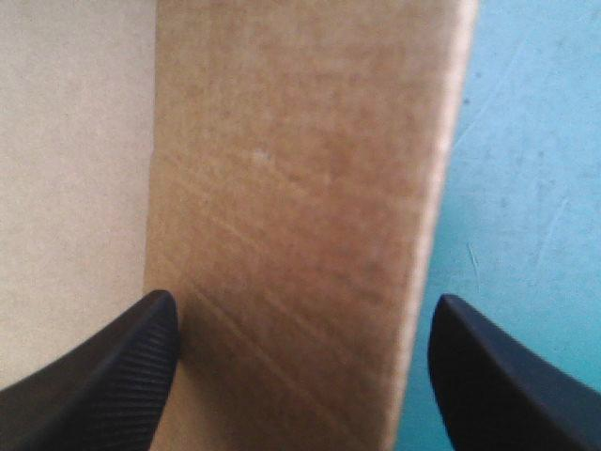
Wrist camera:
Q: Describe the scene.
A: A brown, cardboard-like object fills much of the close-up view, with a paler beige area to its left. A blue surface is visible on the right. Two dark, blurry gripper fingertips reach in from the bottom, one on each side of the brown object's right part.
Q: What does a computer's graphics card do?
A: It processes and renders the images shown on the screen.
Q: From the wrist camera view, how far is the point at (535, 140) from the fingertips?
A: 10.3 centimeters.
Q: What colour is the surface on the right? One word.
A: Blue
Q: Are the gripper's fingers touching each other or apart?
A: The gripper's fingers are apart.
